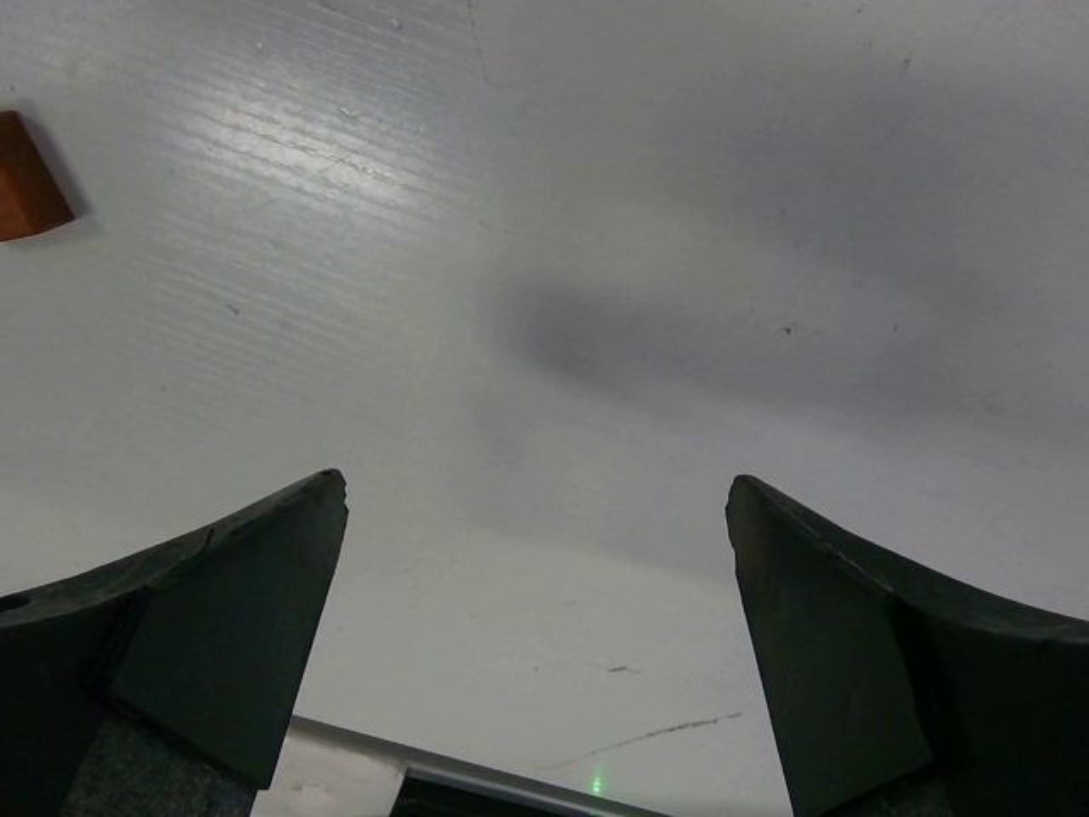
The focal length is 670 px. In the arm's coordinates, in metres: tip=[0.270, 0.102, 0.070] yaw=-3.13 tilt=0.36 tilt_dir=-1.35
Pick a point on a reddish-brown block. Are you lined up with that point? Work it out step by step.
Reddish-brown block: at (36, 208)
Spot straight below the gripper: (558, 365)
Offset right in the image ≈ -0.139 m
Offset up in the image ≈ 0.049 m
Image right, in the arm's axes = (cos(yaw), sin(yaw)) = (cos(-3.13), sin(-3.13)) = (-1.000, -0.012)
Image up, in the arm's axes = (-sin(yaw), cos(yaw)) = (0.012, -1.000)
Move = offset right × image right + offset up × image up = -0.139 × (-1.000, -0.012) + 0.049 × (0.012, -1.000) = (0.140, -0.047) m
New position = tip + move = (0.270, 0.102) + (0.140, -0.047) = (0.410, 0.055) m
Length of the move = √(0.140² + (-0.047)²) = 0.148 m
Lined up (within 0.02 m)? 0.148 ≥ 0.02, so no
